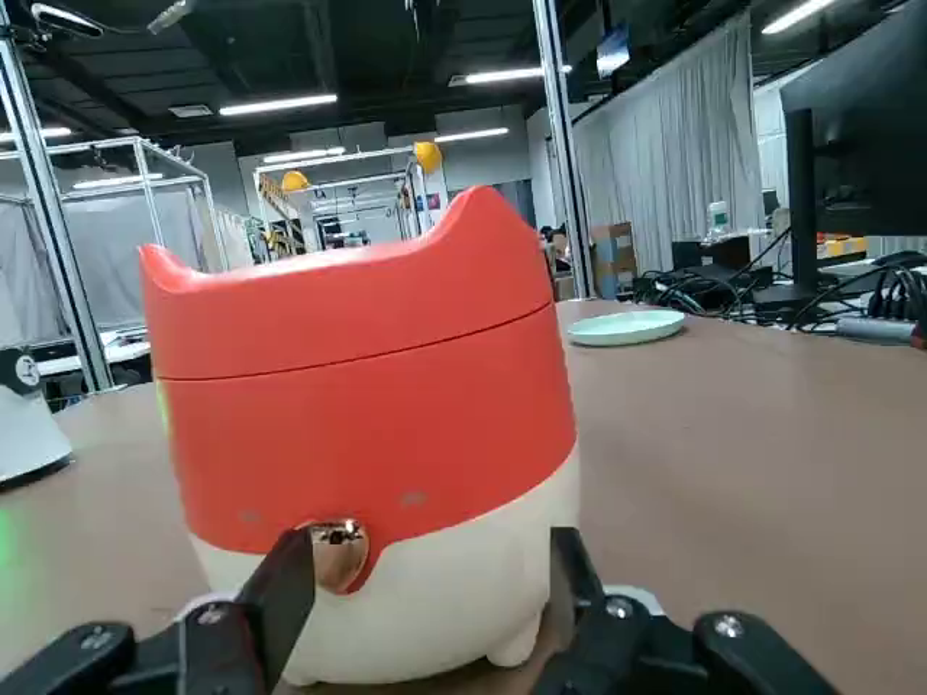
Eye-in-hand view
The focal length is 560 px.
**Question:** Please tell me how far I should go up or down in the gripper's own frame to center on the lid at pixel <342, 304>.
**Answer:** Up by 6.6 cm.

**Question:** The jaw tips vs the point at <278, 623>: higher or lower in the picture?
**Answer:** Higher.

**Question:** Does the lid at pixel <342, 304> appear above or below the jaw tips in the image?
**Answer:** Above.

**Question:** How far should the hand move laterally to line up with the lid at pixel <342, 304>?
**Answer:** Left by 2.9 cm.

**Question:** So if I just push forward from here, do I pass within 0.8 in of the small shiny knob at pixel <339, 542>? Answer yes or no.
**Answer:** No.

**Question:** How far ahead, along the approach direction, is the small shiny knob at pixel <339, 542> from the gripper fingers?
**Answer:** 2.1 cm.

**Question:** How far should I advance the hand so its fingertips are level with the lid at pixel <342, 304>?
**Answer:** 2.3 cm.

